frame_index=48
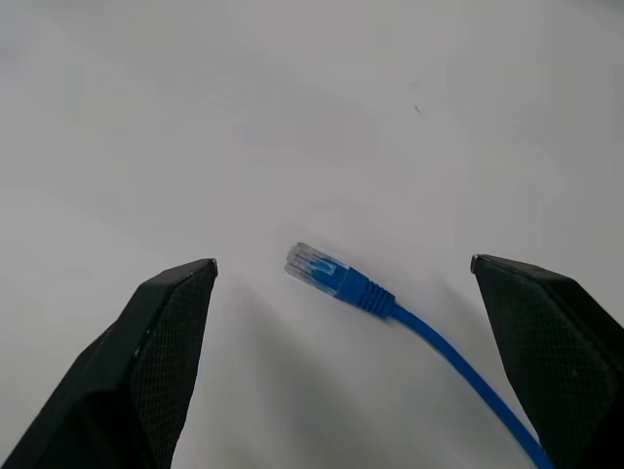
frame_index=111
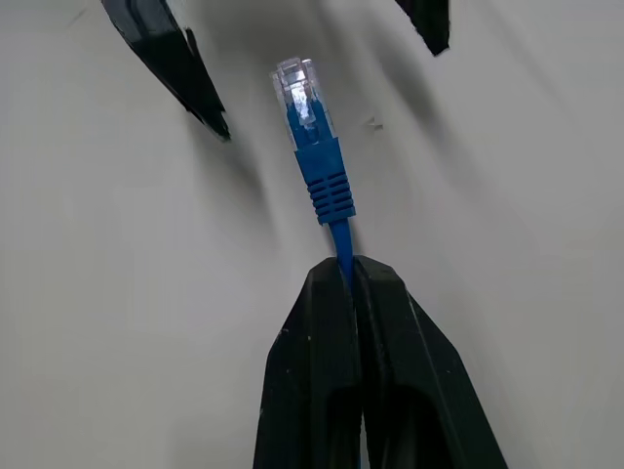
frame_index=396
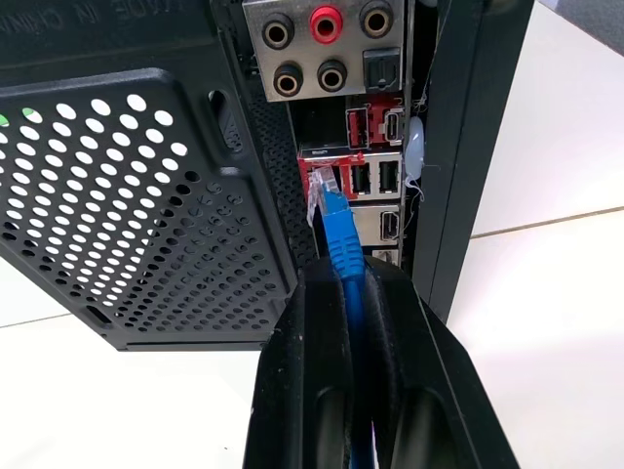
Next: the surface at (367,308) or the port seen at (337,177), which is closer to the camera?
the surface at (367,308)
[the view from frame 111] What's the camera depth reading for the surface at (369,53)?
17.2 cm
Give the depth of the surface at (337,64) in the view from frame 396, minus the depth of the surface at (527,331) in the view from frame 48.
2.1 cm
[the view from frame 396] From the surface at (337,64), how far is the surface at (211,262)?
9.4 cm
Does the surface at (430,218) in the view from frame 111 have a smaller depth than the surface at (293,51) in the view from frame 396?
no
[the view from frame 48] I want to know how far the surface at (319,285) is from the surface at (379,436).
5.6 cm
